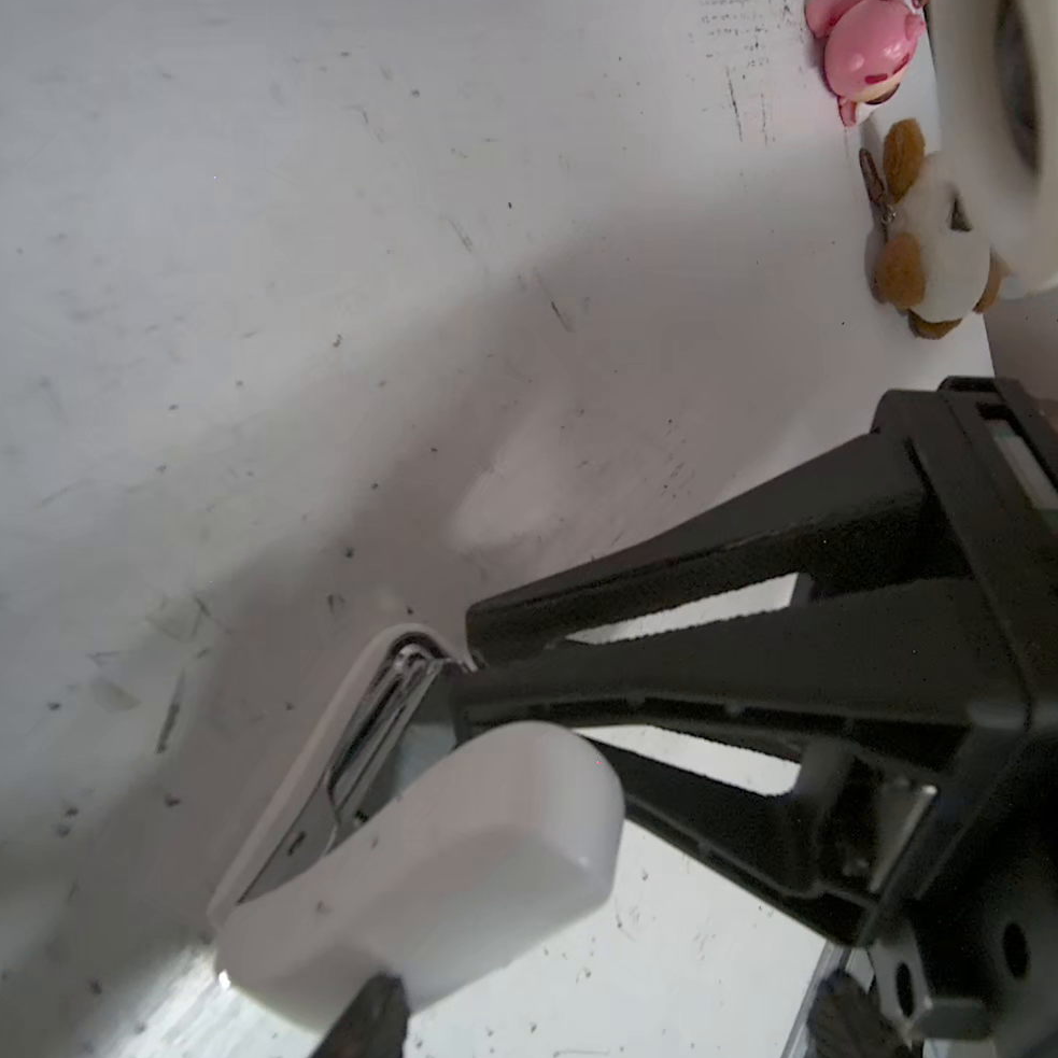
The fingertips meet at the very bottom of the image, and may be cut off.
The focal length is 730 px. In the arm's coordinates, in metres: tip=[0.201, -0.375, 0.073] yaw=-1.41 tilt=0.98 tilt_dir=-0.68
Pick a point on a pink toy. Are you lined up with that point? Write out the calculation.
Pink toy: pixel (864, 17)
Spot straight below the gripper: (353, 917)
Offset right in the picture ≈ 0.189 m
Offset up in the picture ≈ 0.283 m
Picture right, in the arm's axes = (cos(yaw), sin(yaw)) = (cos(-1.41), sin(-1.41)) = (0.160, -0.987)
Picture up, in the arm's axes = (-sin(yaw), cos(yaw)) = (0.987, 0.160)
Move = offset right × picture right + offset up × picture up = 0.189 × (0.160, -0.987) + 0.283 × (0.987, 0.160) = (0.310, -0.141) m
Goal = tip + move = (0.201, -0.375) + (0.310, -0.141) = (0.511, -0.516) m
Distance to move = √(0.310² + (-0.141)²) = 0.341 m
Lined up (within 0.02 m)? 0.341 ≥ 0.02, so no
